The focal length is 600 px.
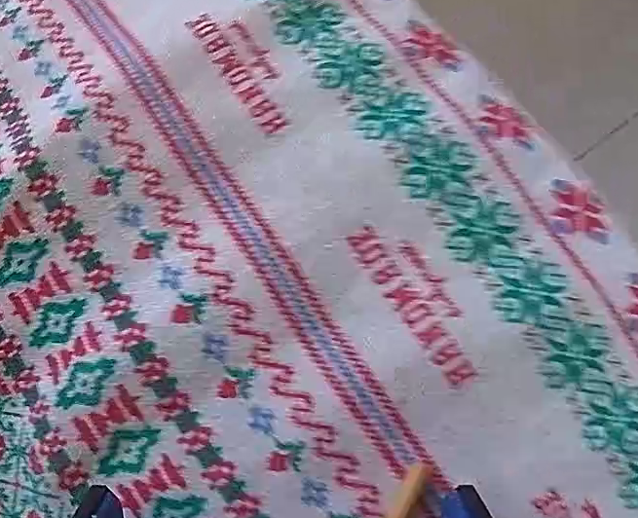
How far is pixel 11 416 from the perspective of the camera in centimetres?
12.5

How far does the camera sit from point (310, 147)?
143 mm

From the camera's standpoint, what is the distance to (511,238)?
0.449 feet

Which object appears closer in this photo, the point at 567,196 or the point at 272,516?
the point at 272,516

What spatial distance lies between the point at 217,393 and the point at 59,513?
0.047 metres

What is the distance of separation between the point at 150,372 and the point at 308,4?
10.5 cm

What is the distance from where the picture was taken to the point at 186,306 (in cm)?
13.2

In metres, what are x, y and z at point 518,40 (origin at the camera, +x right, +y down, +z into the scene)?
(0.192, -0.216, 0.536)

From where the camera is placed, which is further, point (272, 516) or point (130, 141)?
point (130, 141)

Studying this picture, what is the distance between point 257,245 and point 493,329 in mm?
56

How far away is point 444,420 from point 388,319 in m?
0.025

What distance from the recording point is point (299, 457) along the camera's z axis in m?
0.123

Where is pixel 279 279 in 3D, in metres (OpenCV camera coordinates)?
(-0.009, 0.005, 0.134)

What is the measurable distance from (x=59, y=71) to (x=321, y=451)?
0.121 meters

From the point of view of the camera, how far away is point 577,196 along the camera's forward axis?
0.467 ft

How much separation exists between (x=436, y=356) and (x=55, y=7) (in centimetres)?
14.5

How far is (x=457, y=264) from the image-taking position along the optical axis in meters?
0.136

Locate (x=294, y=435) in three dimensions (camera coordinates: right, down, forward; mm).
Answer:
(-5, 37, 124)

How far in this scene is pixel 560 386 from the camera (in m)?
0.127

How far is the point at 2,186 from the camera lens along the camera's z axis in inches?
5.44
